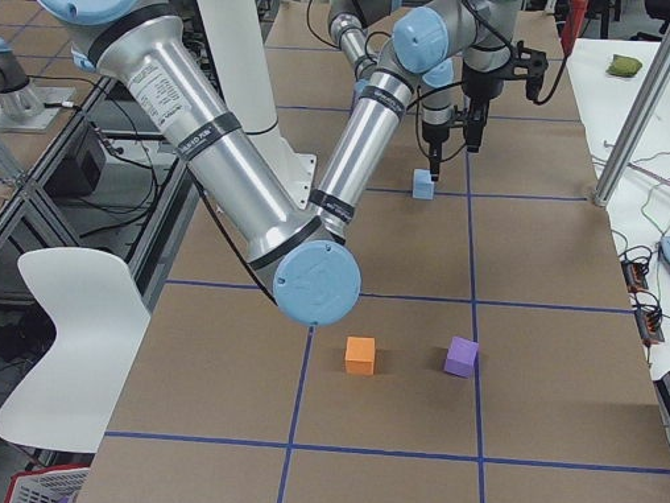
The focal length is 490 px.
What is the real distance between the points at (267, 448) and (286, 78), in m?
1.41
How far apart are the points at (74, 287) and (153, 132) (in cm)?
113.3
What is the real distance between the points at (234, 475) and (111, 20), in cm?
79.5
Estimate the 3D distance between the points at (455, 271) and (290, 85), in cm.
103.1
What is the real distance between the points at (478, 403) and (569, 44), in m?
1.79
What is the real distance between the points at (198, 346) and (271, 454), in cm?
33.0
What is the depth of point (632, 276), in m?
1.37
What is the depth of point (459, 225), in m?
1.39
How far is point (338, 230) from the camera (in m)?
0.79
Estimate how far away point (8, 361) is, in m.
1.95
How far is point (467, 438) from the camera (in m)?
1.03
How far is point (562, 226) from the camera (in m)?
1.39
